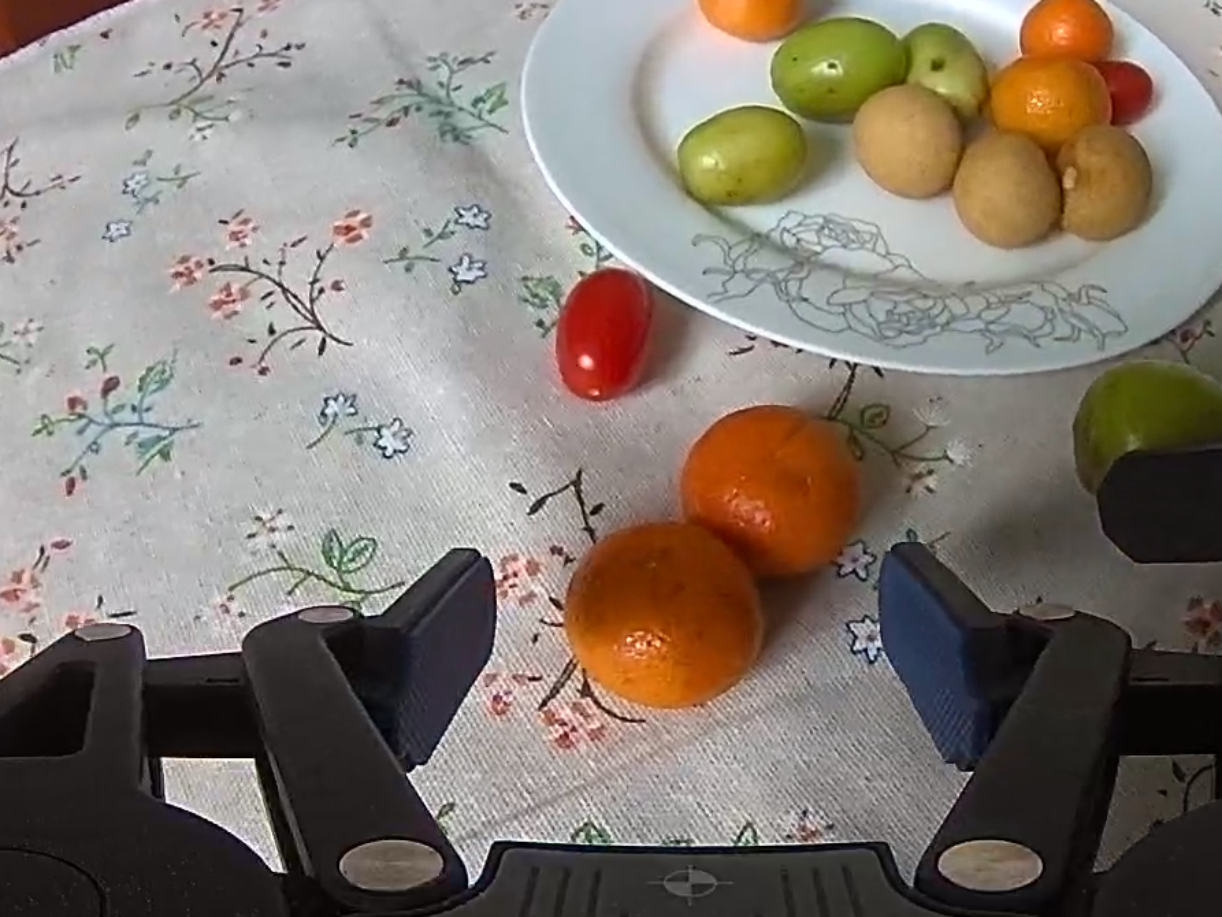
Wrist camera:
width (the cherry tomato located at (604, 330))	19 mm
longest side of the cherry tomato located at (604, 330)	29 mm
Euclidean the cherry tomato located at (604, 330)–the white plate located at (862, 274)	65 mm
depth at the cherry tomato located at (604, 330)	212 mm
